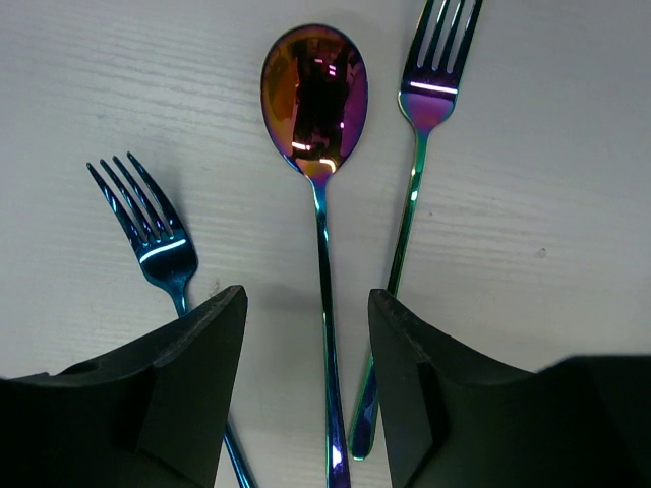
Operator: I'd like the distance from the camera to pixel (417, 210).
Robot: 16.5 cm from the camera.
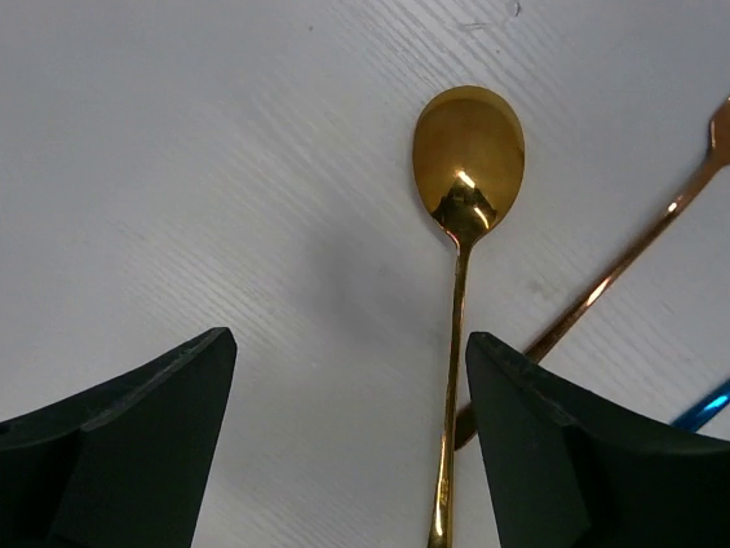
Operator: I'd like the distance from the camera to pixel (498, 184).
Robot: 17.5 cm from the camera.
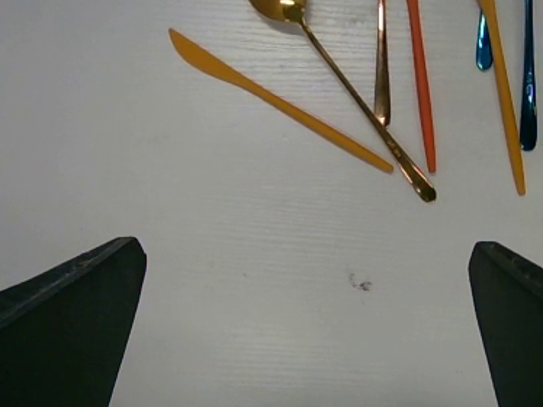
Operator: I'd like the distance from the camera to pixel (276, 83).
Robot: 39.9 cm from the camera.
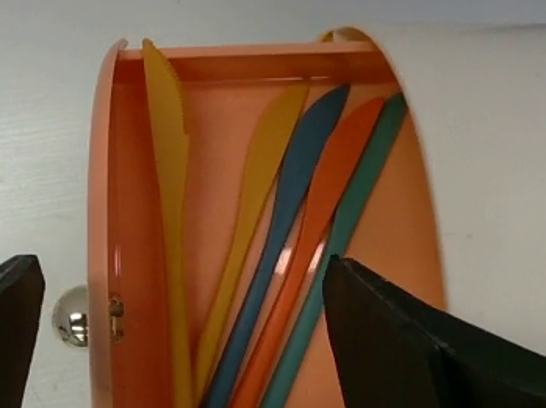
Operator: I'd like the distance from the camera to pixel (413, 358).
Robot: 9.5 cm from the camera.
